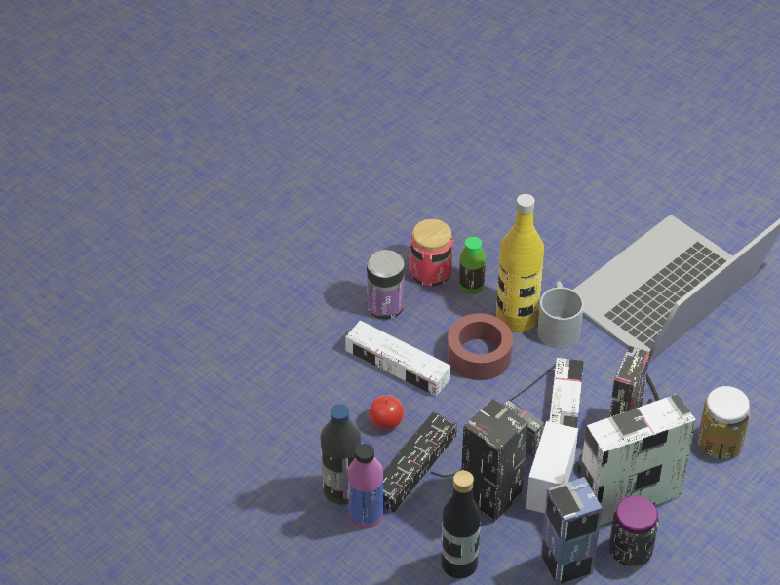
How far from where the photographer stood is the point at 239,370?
10.913ft

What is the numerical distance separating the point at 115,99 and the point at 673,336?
1246 mm

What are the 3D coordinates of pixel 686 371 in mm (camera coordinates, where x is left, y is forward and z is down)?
(-524, 3323, 140)

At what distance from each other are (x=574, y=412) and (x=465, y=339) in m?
0.264

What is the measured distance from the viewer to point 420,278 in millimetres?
3445

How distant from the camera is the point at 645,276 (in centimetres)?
345.9

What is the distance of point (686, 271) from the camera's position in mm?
3467

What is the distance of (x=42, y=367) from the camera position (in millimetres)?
3331

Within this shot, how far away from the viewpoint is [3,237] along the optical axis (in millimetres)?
3543

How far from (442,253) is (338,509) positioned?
1.765 ft

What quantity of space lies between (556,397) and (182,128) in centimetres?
100.1

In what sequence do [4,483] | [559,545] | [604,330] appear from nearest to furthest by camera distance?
[559,545] < [4,483] < [604,330]

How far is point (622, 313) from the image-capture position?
11.146 ft

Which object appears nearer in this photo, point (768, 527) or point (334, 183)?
point (768, 527)

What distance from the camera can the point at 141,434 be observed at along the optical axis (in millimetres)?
3231

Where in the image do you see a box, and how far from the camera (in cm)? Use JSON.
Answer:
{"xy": [570, 530], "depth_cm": 292.0}

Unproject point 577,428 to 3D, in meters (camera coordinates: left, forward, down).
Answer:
(-0.323, 3.239, 0.234)

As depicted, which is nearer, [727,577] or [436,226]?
[727,577]
